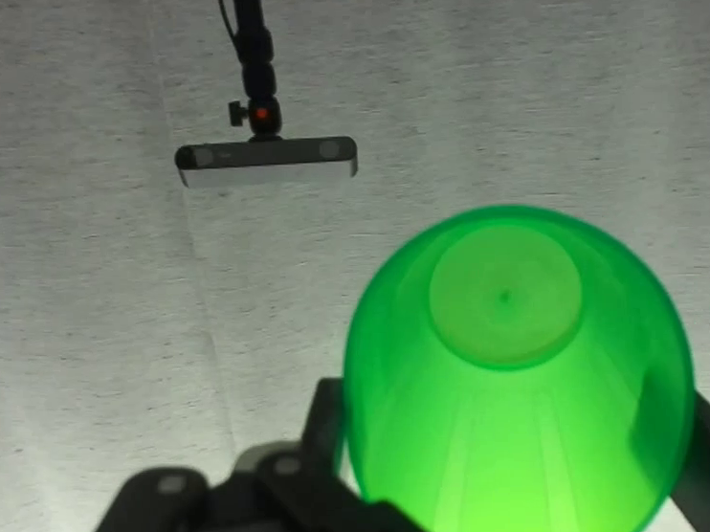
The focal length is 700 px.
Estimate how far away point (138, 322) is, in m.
0.991
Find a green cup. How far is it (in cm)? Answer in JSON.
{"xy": [510, 417], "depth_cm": 16.8}
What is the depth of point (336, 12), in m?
0.909
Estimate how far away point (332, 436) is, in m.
0.131
